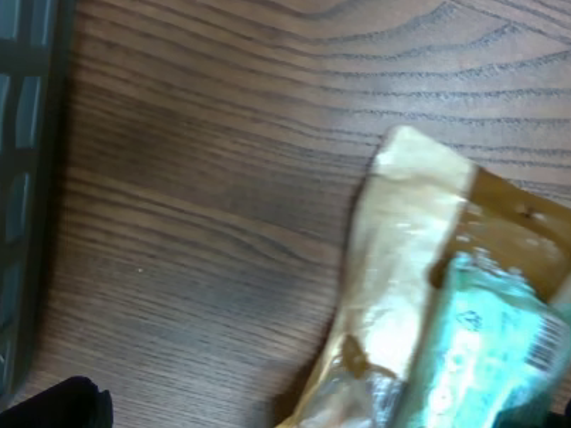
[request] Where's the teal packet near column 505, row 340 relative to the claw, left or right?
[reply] right
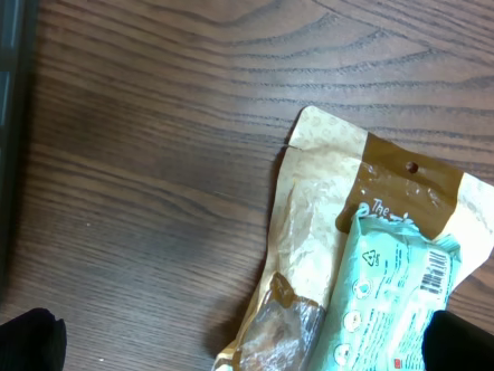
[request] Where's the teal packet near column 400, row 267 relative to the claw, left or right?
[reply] right
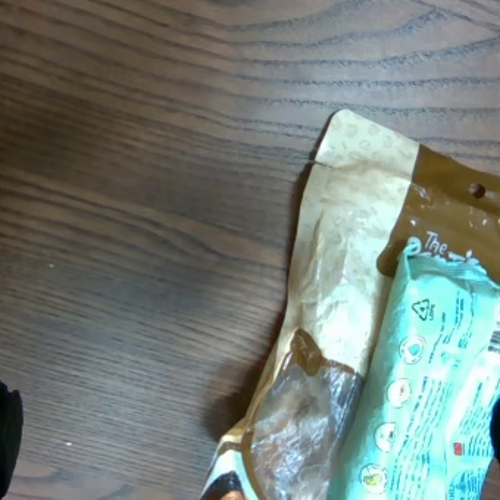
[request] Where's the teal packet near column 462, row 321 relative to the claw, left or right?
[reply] right
